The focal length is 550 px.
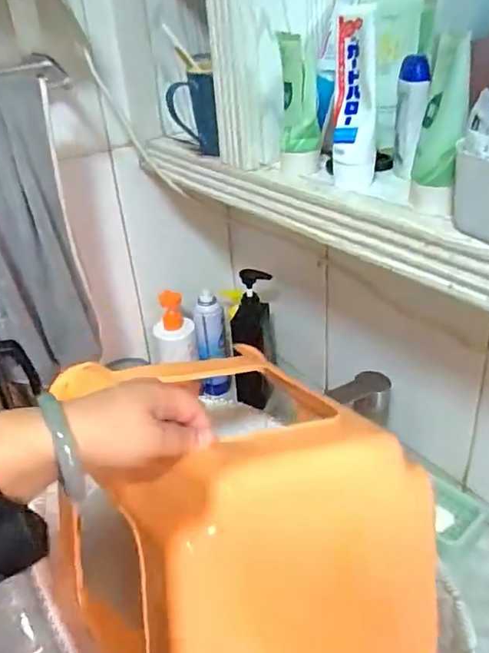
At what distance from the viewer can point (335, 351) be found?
79.2 cm

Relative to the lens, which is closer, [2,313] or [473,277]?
[473,277]

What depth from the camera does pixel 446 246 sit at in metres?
0.432

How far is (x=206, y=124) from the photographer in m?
0.652

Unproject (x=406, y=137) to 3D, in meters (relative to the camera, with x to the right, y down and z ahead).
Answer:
(0.147, -0.174, 0.511)

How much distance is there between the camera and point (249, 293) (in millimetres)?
879

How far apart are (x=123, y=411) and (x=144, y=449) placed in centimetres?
2.9

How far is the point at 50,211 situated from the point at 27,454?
0.399 meters

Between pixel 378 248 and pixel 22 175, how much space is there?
0.421m

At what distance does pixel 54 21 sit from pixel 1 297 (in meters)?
0.371

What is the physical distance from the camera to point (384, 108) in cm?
61.1

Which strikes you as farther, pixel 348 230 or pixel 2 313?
pixel 2 313

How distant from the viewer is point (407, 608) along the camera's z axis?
461mm

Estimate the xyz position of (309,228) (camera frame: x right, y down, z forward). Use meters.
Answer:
(0.065, -0.101, 0.565)

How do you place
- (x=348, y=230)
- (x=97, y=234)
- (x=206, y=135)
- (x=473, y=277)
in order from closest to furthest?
(x=473, y=277) → (x=348, y=230) → (x=206, y=135) → (x=97, y=234)

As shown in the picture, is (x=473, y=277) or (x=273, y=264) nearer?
(x=473, y=277)

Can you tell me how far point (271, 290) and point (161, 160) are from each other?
30.9 centimetres

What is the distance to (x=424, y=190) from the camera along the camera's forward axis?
17.87 inches

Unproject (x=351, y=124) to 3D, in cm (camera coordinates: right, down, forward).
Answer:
(9.7, -18.4, 50.3)

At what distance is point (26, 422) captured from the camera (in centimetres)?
35.3

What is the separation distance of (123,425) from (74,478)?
0.048 meters

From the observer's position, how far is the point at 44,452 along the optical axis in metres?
0.355

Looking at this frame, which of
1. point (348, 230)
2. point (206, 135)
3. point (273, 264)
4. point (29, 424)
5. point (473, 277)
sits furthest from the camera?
point (273, 264)
